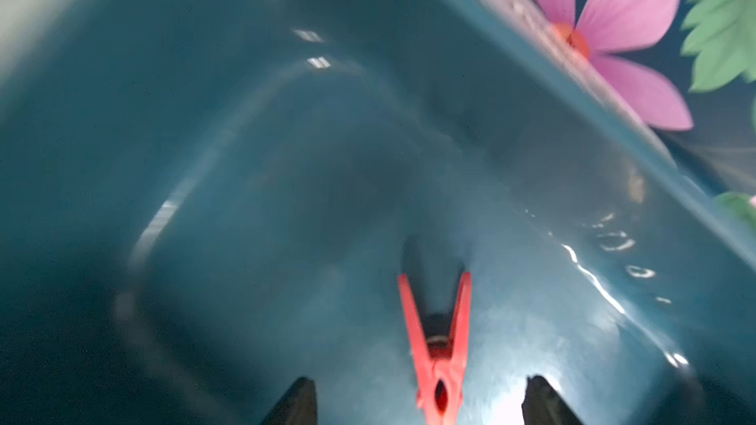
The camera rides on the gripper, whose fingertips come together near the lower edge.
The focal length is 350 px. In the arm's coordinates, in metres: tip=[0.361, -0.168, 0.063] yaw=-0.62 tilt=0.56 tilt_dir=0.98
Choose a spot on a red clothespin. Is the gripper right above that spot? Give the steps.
Red clothespin: at (435, 358)
Spot straight below the gripper: (414, 349)
Gap right in the image ≈ 0.008 m
Gap up in the image ≈ -0.003 m
Image right, in the arm's axes = (cos(yaw), sin(yaw)) = (cos(-0.62), sin(-0.62)) = (0.814, -0.581)
Image up, in the arm's axes = (-sin(yaw), cos(yaw)) = (0.581, 0.814)
Move = gap right · image right + gap up · image up = 0.008 · (0.814, -0.581) + (-0.003) · (0.581, 0.814) = (0.005, -0.007) m
New position = tip + move = (0.361, -0.168) + (0.005, -0.007) = (0.366, -0.175) m
Length of the move = √(0.005² + (-0.007)²) = 0.009 m
Lined up (within 0.02 m)? 0.009 < 0.02, so yes
